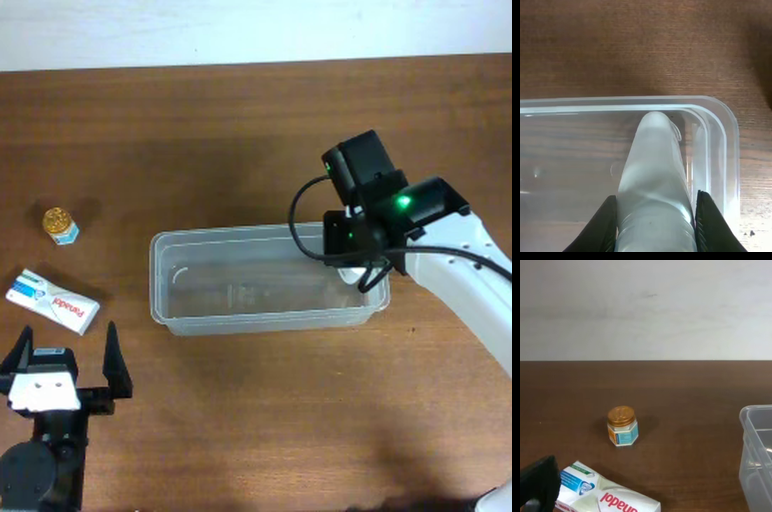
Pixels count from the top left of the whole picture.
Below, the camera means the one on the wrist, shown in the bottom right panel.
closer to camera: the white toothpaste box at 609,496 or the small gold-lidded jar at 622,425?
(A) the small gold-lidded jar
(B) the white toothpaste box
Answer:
(B)
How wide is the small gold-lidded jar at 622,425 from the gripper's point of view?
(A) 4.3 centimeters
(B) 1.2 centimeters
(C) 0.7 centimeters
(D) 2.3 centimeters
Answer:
(A)
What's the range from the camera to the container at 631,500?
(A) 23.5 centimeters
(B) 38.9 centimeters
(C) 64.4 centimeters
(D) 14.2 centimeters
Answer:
(A)
